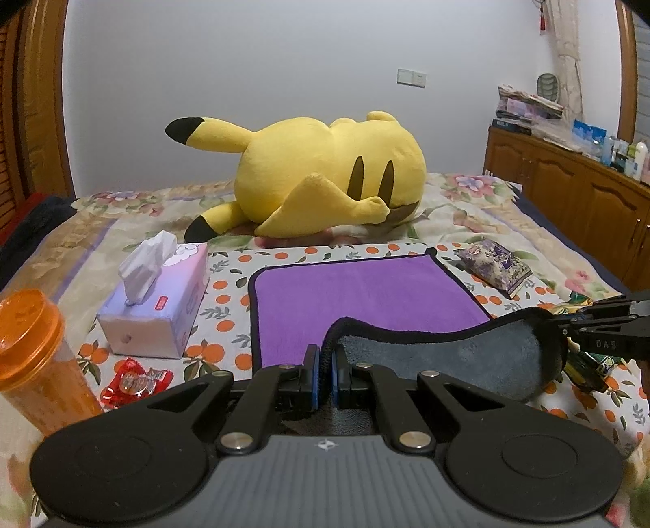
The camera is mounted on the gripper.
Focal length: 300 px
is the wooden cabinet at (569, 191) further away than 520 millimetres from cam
yes
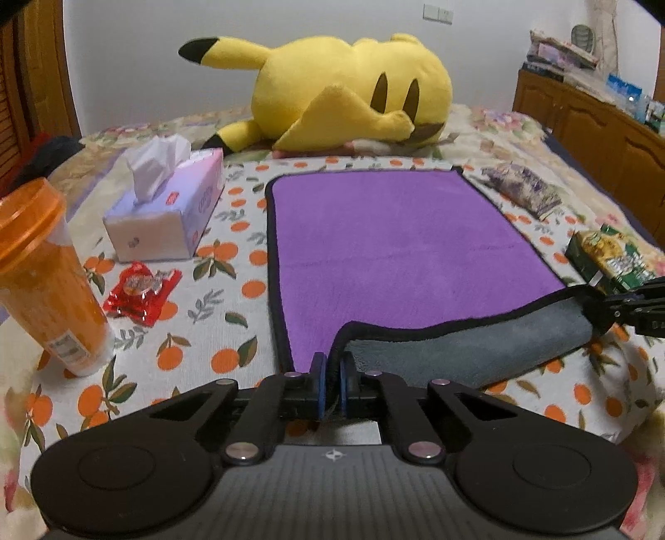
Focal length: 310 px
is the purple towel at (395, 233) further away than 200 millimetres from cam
yes
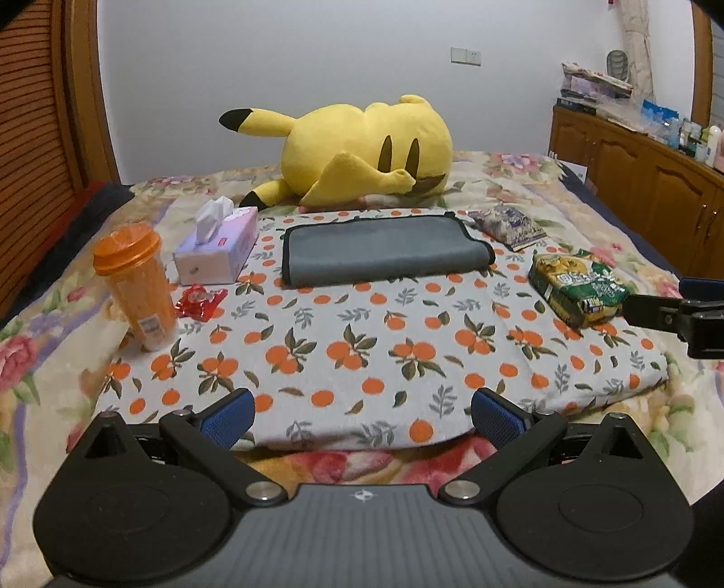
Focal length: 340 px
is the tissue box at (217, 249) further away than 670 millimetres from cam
no
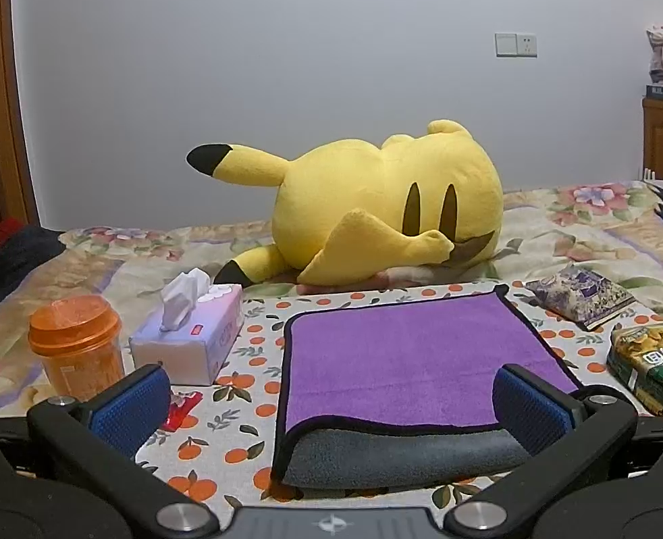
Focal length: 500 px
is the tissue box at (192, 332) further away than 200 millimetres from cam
yes
